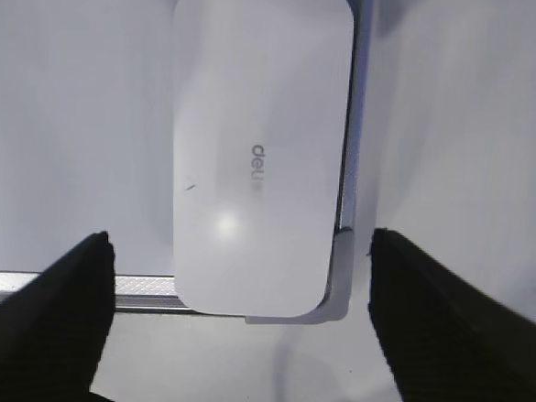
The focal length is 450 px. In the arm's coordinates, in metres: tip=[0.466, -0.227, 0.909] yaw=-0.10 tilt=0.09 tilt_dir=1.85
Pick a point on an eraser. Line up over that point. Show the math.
Eraser: pixel (261, 146)
Where the gripper would land: (242, 193)
Gap right in the picture ≈ 0.006 m
Gap up in the picture ≈ 0.018 m
Picture right, in the arm's axes = (cos(yaw), sin(yaw)) = (cos(-0.10), sin(-0.10)) = (0.995, -0.100)
Picture up, in the arm's axes = (-sin(yaw), cos(yaw)) = (0.100, 0.995)
Move = gap right * picture right + gap up * picture up = 0.006 * (0.995, -0.100) + 0.018 * (0.100, 0.995) = (0.008, 0.017) m
Target = tip + move = (0.466, -0.227) + (0.008, 0.017) = (0.474, -0.210) m
Distance to move = sqrt(0.008^2 + 0.017^2) = 0.019 m
Lined up to begin with (within 0.02 m)? 0.019 < 0.02, so yes
